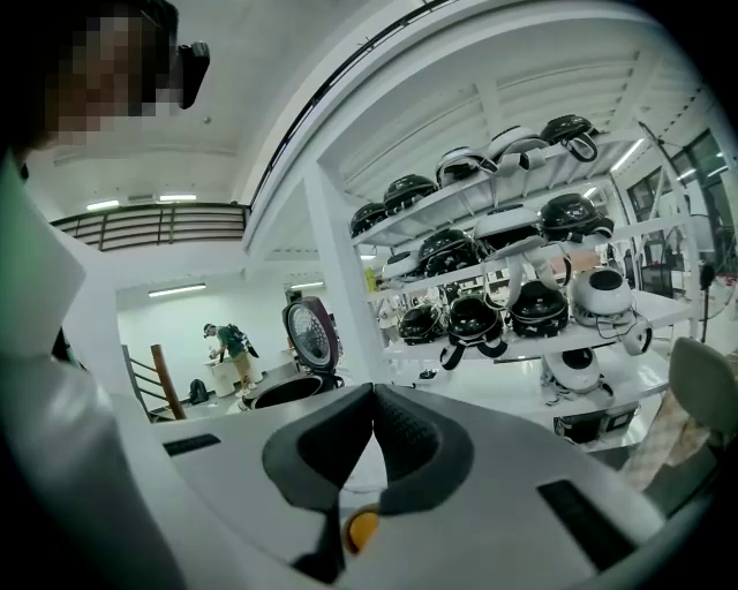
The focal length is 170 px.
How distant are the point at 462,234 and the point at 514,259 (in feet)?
1.152

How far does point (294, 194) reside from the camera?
1548 mm

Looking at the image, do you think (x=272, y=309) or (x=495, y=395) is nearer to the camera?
(x=495, y=395)

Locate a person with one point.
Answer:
[235,352]

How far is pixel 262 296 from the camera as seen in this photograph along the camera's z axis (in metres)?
4.047

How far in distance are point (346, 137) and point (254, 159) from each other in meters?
3.764

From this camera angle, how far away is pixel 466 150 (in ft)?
2.244

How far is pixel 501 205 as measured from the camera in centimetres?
101.9

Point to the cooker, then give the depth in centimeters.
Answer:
[288,388], 56.3 centimeters

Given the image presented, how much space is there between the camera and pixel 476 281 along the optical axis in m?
5.370

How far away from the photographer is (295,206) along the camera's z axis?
5.831ft

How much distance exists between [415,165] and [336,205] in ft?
4.509

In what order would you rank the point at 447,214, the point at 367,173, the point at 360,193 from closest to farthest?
1. the point at 447,214
2. the point at 367,173
3. the point at 360,193

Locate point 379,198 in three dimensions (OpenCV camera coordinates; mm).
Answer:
(91, -1549, 2492)

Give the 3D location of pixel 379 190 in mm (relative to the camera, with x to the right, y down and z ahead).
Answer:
(84, -1554, 2280)

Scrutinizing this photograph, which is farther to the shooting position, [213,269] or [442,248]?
[213,269]

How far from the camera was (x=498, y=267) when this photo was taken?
0.688m

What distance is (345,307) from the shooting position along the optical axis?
1.204m

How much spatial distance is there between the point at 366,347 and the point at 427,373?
26.80 inches
